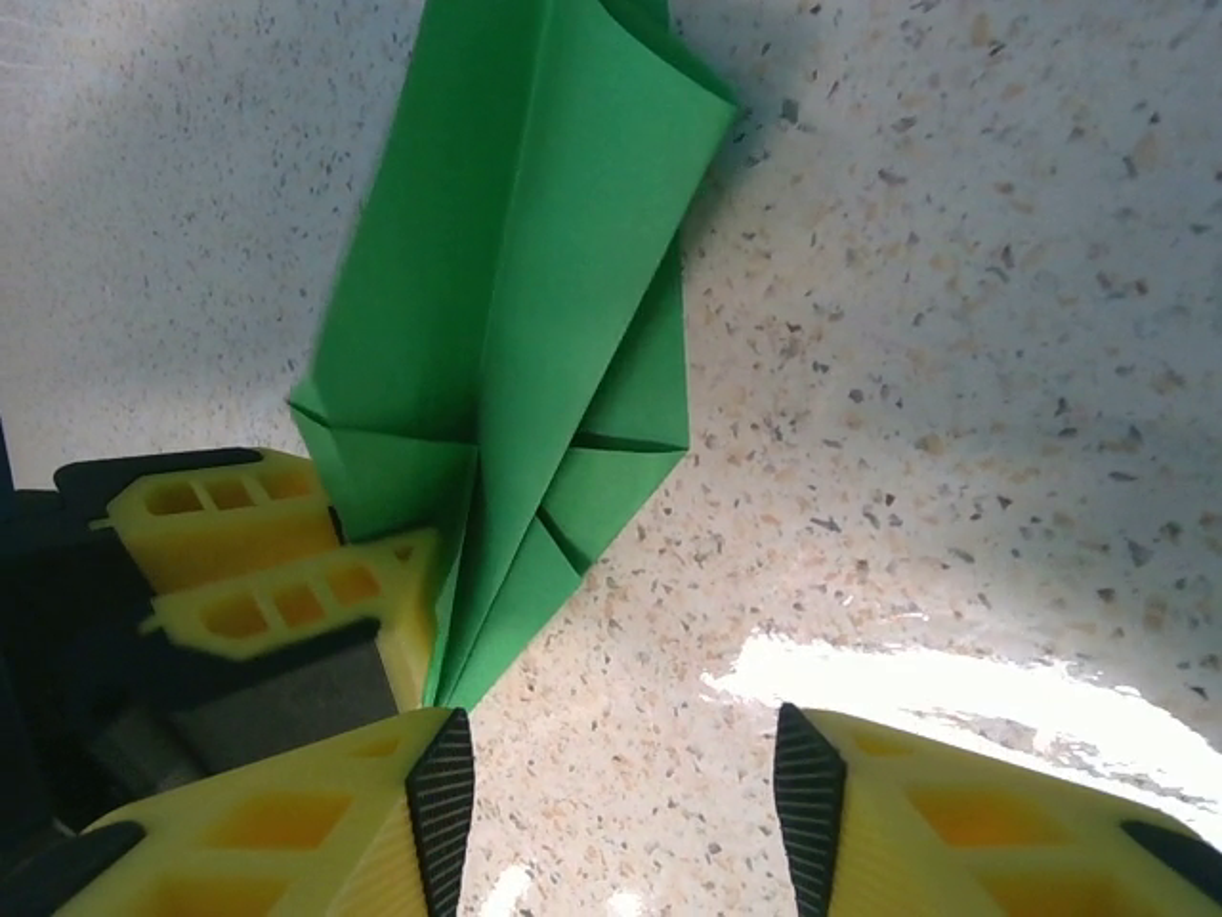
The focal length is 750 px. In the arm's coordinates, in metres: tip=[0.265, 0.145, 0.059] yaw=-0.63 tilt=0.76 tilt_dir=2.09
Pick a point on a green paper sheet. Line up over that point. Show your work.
Green paper sheet: at (489, 396)
Spot straight below the gripper: (821, 620)
Offset right in the picture ≈ -0.068 m
Offset up in the picture ≈ 0.037 m
Picture right, in the arm's axes = (cos(yaw), sin(yaw)) = (cos(-0.63), sin(-0.63)) = (0.808, -0.589)
Picture up, in the arm's axes = (-sin(yaw), cos(yaw)) = (0.589, 0.808)
Move = offset right * picture right + offset up * picture up = -0.068 * (0.808, -0.589) + 0.037 * (0.589, 0.808) = (-0.033, 0.070) m
New position = tip + move = (0.265, 0.145) + (-0.033, 0.070) = (0.232, 0.215) m
Length of the move = sqrt((-0.033)^2 + 0.070^2) = 0.077 m
Lined up already (within 0.02 m)? 0.077 >= 0.02, so no
